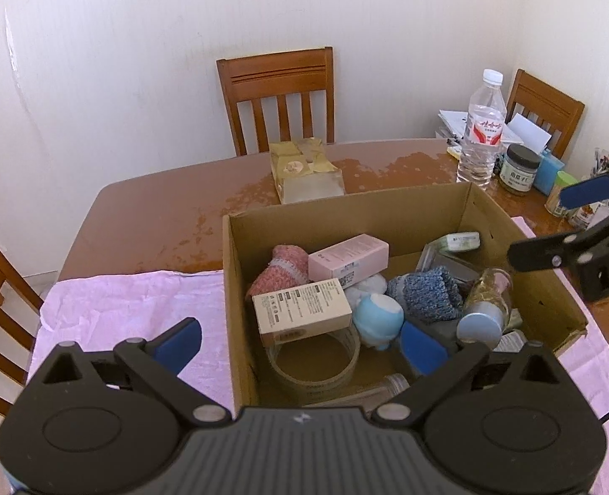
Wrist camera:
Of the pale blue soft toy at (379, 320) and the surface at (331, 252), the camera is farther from the surface at (331, 252).
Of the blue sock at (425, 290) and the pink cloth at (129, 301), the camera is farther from the pink cloth.
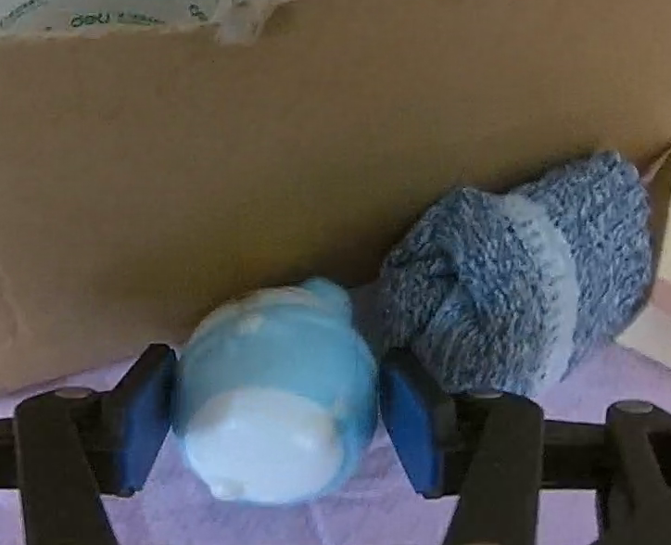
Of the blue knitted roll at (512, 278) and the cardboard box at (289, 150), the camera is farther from the blue knitted roll.
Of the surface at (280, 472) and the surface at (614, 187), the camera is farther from the surface at (614, 187).
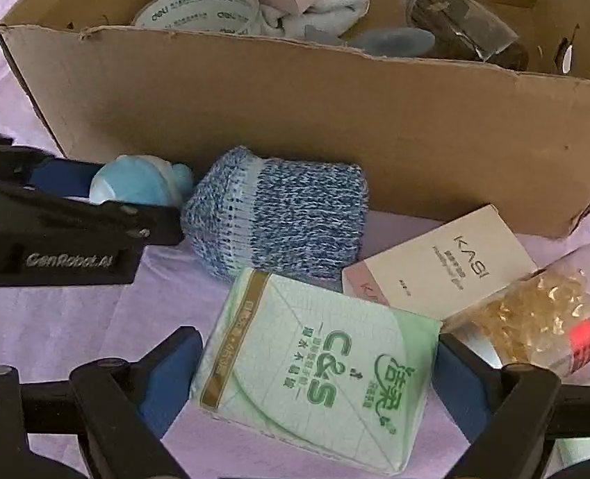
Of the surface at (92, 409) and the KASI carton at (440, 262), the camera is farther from the KASI carton at (440, 262).
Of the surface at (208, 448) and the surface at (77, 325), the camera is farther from the surface at (77, 325).
